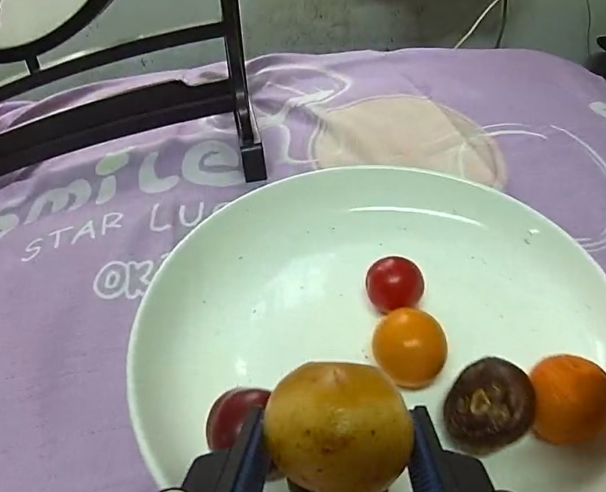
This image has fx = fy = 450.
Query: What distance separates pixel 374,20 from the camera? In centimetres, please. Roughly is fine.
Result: Approximately 94cm.
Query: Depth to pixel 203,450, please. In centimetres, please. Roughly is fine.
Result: Approximately 18cm.
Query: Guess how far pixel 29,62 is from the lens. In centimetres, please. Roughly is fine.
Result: Approximately 30cm.
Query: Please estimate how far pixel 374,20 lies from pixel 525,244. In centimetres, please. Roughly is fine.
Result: Approximately 86cm.
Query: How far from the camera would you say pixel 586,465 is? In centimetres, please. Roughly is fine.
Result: Approximately 16cm.
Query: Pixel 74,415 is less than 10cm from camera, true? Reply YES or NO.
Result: NO.
